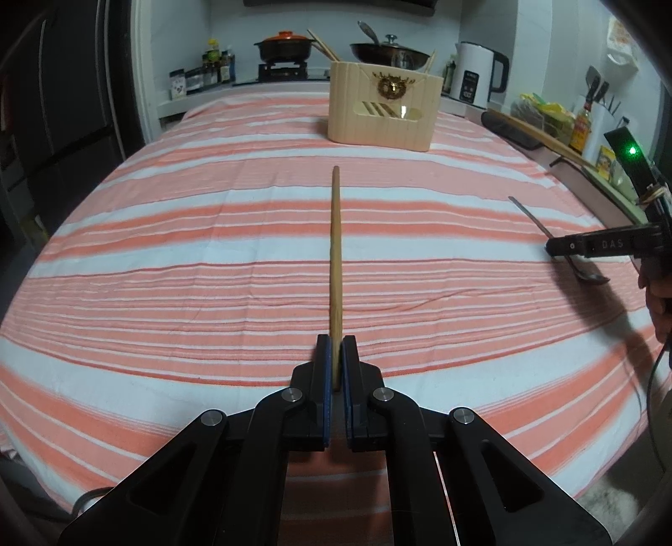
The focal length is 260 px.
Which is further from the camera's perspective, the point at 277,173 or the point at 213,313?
the point at 277,173

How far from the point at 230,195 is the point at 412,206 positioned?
0.570 feet

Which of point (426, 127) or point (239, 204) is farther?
point (426, 127)

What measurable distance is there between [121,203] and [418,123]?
41.4 centimetres

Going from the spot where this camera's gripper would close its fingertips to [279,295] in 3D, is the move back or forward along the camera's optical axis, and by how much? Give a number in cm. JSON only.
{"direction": "forward", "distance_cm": 1.9}

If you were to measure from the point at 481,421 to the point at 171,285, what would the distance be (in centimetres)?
18.2

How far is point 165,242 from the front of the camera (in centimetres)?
18.0

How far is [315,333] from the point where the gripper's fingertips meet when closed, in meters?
0.011

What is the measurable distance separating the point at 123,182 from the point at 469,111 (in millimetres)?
938

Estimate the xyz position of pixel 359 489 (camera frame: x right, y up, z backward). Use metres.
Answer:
(0.010, -0.086, -0.079)

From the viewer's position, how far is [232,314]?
0.455ft

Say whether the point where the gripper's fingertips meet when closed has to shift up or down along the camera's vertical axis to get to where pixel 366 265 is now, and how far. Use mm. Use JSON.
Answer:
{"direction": "up", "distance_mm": 43}

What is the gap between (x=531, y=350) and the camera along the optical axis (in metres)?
0.125

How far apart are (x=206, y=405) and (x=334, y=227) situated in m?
0.150

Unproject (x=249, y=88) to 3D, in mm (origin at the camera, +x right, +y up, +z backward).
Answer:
(-252, 569, -596)

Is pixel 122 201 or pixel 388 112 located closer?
pixel 122 201

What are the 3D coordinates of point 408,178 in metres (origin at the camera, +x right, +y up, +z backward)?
(0.084, 0.113, -0.271)

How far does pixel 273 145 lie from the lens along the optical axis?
0.329 metres

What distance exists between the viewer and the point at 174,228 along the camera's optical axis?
0.192 m

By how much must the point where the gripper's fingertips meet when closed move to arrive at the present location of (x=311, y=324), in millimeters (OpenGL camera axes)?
(-12, 10, -7)

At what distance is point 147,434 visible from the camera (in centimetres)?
8.3

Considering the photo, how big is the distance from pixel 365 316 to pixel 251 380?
0.229 ft

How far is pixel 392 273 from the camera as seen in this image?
0.548 ft

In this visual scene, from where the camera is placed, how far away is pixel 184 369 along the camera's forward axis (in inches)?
4.42

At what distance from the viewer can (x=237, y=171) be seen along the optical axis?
0.266 m

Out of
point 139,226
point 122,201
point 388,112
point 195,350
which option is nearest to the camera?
point 195,350

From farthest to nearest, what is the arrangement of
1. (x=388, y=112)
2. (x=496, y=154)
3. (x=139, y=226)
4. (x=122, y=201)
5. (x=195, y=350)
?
(x=496, y=154) → (x=388, y=112) → (x=122, y=201) → (x=139, y=226) → (x=195, y=350)
